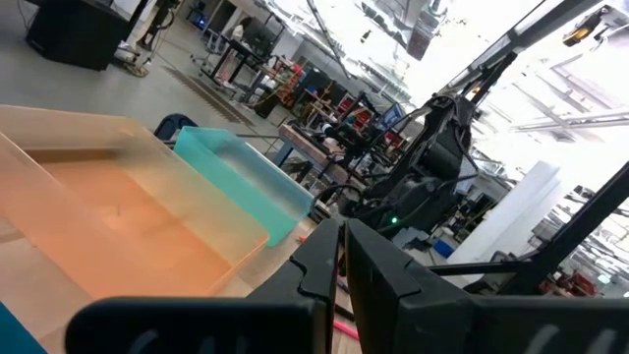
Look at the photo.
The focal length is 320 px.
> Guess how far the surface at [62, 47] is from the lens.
2.63 m.
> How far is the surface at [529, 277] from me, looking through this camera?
0.70 m.
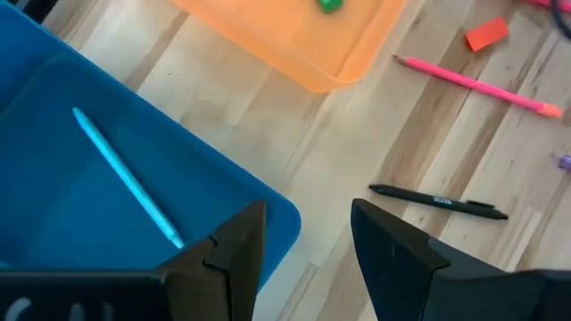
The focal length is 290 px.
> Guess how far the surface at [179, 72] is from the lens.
0.26 m.
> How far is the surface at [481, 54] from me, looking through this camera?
0.29 m.
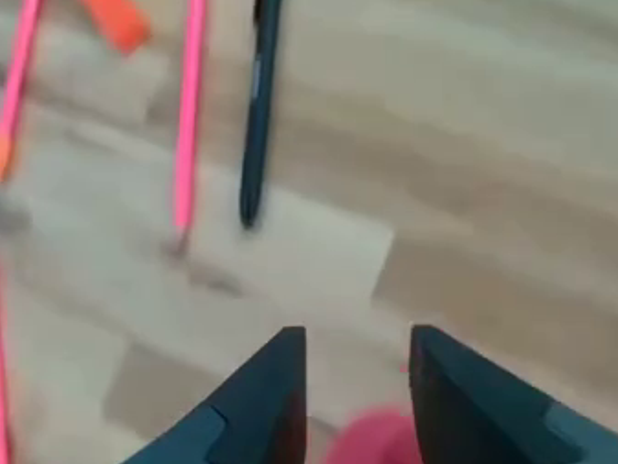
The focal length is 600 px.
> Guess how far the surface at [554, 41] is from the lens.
0.26 m.
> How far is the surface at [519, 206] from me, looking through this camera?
0.25 m.
